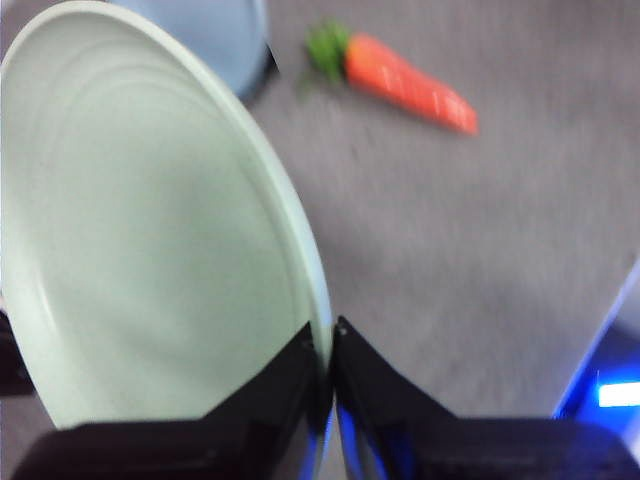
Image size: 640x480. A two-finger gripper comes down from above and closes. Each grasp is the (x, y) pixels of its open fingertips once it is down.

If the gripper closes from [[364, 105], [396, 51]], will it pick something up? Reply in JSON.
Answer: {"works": true}

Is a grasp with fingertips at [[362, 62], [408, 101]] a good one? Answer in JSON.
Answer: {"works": false, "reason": "too_narrow"}

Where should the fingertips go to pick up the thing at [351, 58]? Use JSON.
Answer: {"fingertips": [[363, 106], [405, 57]]}

